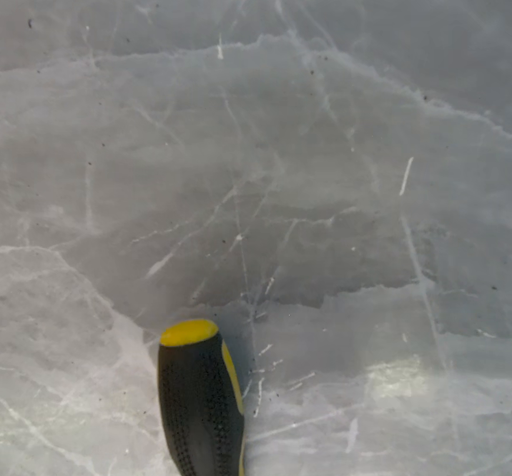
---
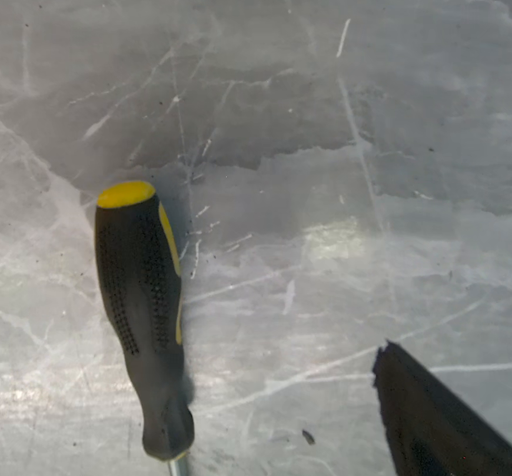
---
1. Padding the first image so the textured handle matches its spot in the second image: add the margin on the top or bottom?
bottom
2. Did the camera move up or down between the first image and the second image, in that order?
down
